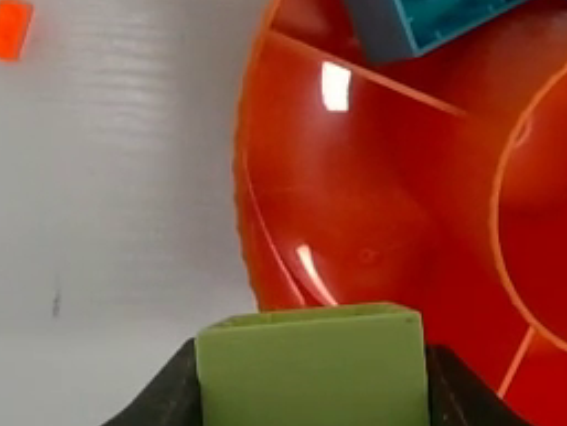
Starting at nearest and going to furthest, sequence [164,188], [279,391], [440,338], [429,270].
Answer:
[279,391], [440,338], [429,270], [164,188]

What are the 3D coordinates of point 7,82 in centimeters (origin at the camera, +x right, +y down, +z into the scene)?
(-7.8, -3.7, 25.1)

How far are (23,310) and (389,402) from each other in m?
0.176

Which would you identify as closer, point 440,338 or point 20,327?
point 440,338

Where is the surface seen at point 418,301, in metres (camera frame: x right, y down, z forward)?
(0.038, 0.025, 0.240)

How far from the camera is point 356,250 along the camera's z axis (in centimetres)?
24.5

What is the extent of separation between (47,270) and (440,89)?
0.458ft

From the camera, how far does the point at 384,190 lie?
243mm

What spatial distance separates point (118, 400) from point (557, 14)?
17.8 centimetres

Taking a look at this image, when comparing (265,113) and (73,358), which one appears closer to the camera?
(265,113)

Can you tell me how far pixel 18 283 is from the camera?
0.265m

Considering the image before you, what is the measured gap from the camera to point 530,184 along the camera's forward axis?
0.238 m

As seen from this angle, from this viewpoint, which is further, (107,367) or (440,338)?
(107,367)

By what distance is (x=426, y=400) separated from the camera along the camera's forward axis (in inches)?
4.64

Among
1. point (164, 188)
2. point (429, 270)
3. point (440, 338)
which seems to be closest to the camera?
point (440, 338)

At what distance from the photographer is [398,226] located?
0.244 meters

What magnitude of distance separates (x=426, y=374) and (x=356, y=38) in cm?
9.8

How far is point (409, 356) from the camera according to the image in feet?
0.390

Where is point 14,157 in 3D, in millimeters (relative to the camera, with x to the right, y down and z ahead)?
(-78, -16, 256)

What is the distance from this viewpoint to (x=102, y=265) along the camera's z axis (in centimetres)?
26.5

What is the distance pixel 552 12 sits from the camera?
184mm

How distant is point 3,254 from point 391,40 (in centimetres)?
14.1

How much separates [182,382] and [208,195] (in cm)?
14.7
